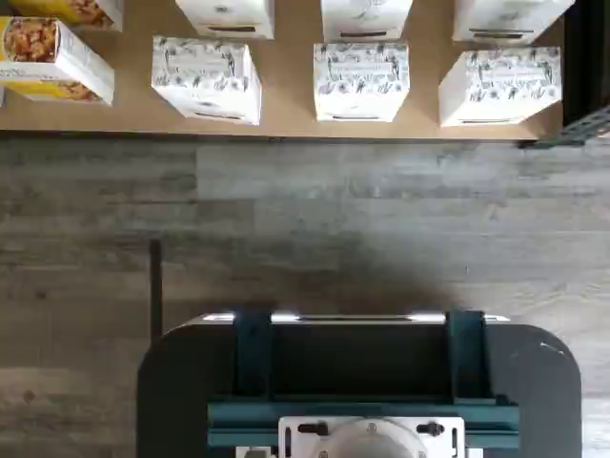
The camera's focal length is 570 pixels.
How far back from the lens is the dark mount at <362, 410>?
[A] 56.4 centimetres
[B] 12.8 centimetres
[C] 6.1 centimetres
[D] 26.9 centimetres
A

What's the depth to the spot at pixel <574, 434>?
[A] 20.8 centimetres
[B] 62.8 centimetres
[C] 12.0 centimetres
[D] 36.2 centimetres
B

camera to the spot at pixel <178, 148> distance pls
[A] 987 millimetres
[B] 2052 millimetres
A

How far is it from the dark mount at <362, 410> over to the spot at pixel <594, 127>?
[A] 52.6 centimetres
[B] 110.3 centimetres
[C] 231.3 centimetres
A

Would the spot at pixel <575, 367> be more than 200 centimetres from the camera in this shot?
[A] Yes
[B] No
B

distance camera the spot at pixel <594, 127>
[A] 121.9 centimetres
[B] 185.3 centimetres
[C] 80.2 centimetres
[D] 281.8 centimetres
C

